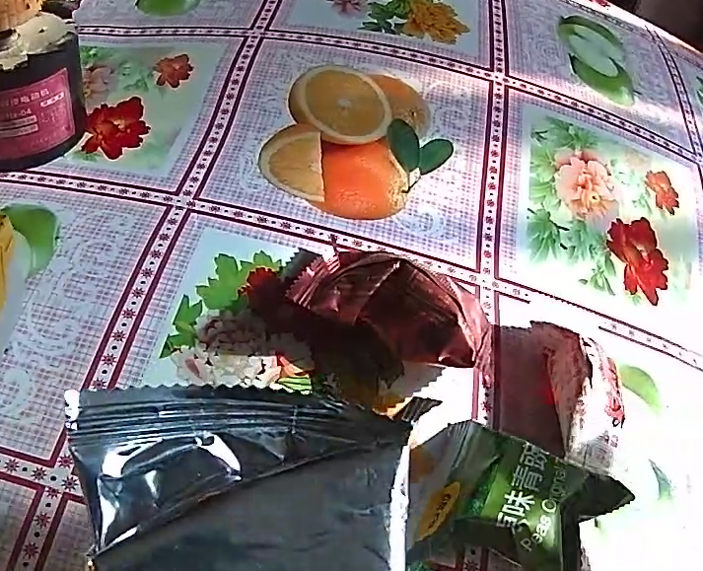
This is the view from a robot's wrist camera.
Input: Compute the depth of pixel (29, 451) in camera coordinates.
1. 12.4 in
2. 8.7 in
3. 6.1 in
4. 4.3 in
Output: 3
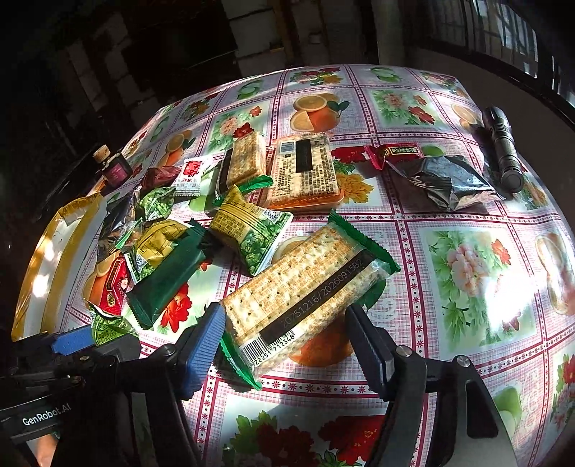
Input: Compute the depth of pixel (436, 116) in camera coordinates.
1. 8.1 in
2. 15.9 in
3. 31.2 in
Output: 1
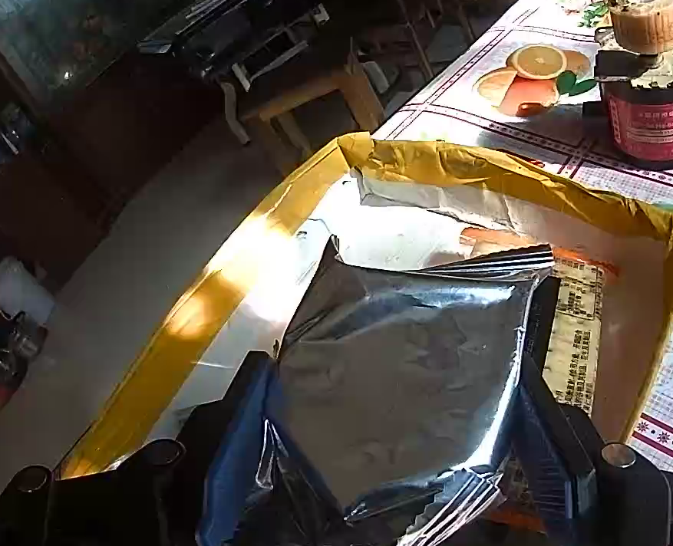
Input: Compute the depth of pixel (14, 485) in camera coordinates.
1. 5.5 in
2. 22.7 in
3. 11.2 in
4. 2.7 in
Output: 4
